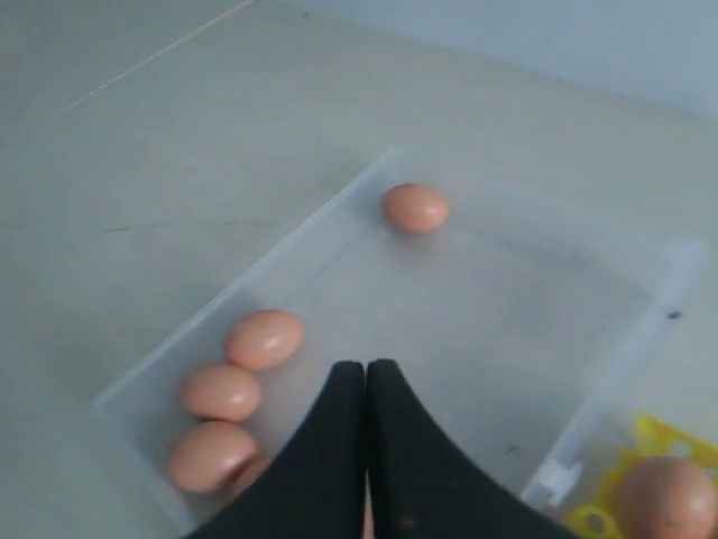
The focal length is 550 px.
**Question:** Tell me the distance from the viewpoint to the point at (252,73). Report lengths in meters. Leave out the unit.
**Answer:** 0.688

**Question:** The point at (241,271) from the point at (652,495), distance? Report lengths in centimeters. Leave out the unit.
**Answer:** 33.7

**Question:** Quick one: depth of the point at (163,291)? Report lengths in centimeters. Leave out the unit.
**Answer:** 47.9

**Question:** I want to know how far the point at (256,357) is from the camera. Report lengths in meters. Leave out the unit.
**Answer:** 0.381

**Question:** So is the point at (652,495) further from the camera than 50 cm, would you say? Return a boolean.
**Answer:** False

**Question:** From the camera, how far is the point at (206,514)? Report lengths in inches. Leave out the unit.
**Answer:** 13.8

